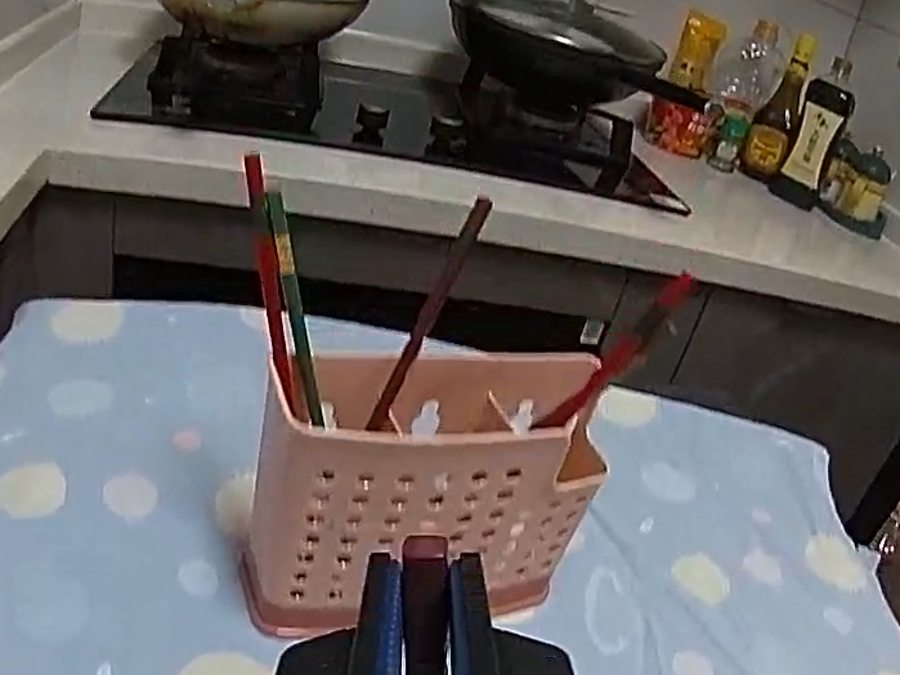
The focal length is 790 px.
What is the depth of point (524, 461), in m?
0.379
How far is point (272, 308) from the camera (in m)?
0.359
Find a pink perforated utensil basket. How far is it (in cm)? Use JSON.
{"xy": [340, 495], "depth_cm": 35.8}
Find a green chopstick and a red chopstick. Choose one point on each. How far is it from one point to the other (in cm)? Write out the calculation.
Green chopstick: at (276, 209), depth ≈ 34.4 cm
Red chopstick: at (626, 354), depth ≈ 35.8 cm
Offset in the image plane ≈ 17.2 cm
Depth offset = 35.8 - 34.4 = 1.4 cm
Straight-line distance = sqrt(offset in the image plane^2 + depth offset^2) = sqrt(17.2^2 + 1.4^2) = 17.3 cm
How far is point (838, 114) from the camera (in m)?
1.130
